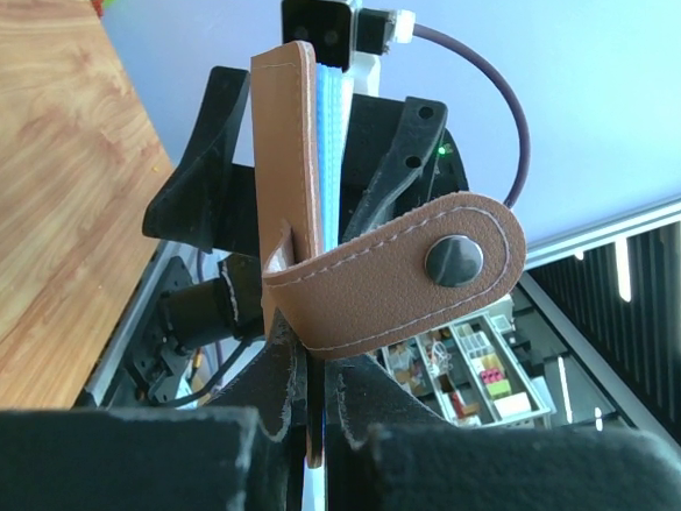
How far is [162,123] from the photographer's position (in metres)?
0.710

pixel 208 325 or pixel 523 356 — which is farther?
pixel 523 356

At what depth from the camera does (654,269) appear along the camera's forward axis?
3.691 metres

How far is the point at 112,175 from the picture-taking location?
0.501 meters

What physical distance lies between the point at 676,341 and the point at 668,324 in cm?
13.4

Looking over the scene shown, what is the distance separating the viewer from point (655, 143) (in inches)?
30.72

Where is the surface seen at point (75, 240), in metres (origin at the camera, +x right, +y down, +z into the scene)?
(-0.215, -0.012, 0.398)

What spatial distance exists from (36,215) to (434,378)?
16.240ft

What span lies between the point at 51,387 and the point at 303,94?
0.300 m

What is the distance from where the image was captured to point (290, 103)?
11.3 cm

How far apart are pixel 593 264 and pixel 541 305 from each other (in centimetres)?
71.4

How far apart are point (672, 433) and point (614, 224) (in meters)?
4.216

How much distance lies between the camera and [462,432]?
3.4cm

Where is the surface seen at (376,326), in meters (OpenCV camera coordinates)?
(0.006, 0.013, 0.093)

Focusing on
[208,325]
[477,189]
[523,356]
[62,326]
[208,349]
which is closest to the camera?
[62,326]

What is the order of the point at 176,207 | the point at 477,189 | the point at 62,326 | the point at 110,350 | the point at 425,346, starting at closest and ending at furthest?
the point at 176,207 → the point at 62,326 → the point at 110,350 → the point at 477,189 → the point at 425,346

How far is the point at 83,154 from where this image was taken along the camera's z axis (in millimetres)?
455

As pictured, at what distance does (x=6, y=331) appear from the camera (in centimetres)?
29.5

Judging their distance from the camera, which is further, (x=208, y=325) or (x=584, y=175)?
(x=584, y=175)

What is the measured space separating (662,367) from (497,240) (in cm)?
465.6

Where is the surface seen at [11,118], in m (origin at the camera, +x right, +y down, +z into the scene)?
(-0.248, -0.103, 0.367)

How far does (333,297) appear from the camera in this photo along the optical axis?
0.092 m

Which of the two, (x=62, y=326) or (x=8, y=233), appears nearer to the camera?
(x=8, y=233)
